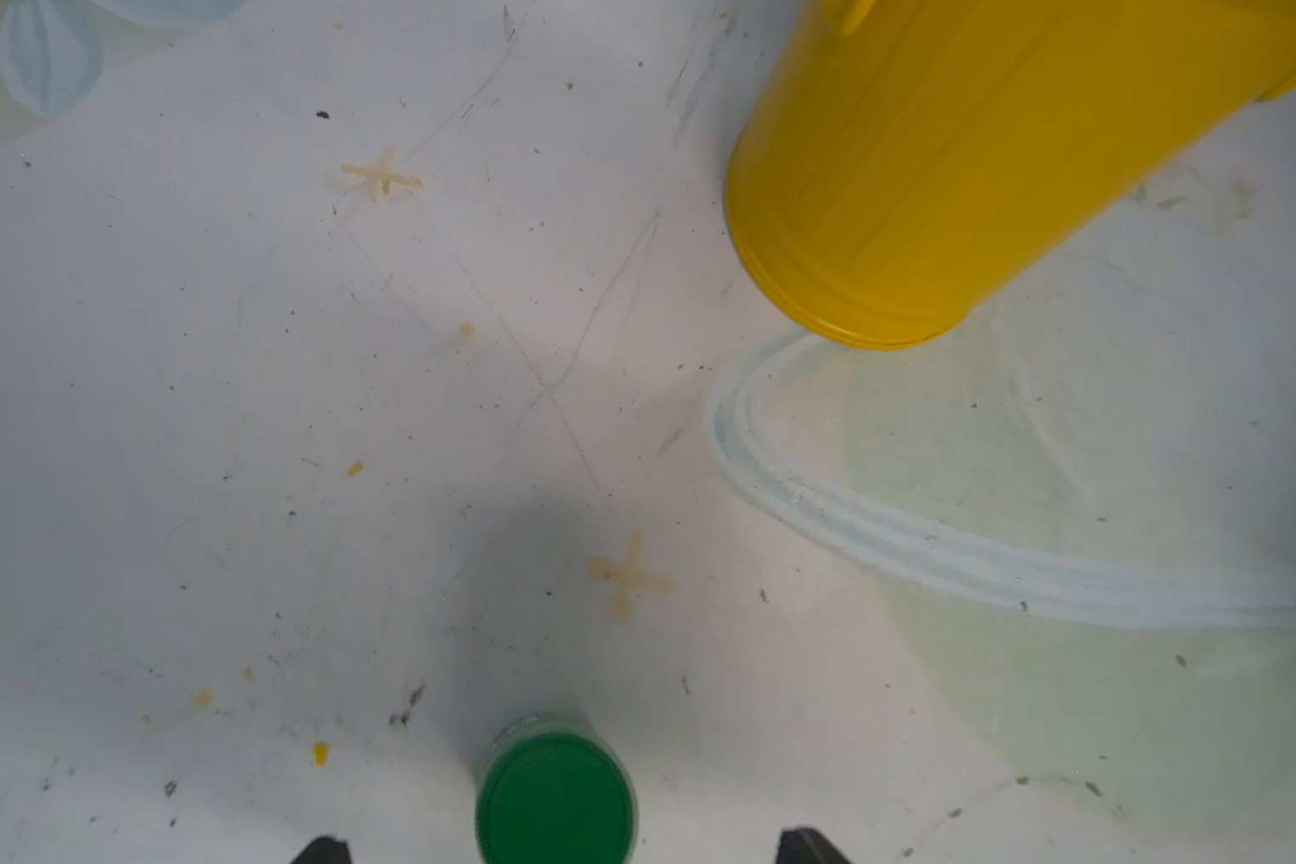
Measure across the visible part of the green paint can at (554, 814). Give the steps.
Physical size ≈ 3.2 cm
Edge pixels: (476, 814), (635, 814)
Size in pixels = 635 - 476 = 159 px
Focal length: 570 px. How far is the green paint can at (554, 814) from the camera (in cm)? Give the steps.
Distance = focal length × physical size / size in pixels = 570 × 3.2 / 159 = 11.5 cm
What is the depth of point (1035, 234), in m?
0.123
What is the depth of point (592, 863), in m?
0.112
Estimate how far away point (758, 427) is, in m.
0.171
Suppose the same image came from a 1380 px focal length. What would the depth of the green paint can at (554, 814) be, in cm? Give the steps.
Distance = focal length × physical size / size in pixels = 1380 × 3.2 / 159 = 27.8 cm
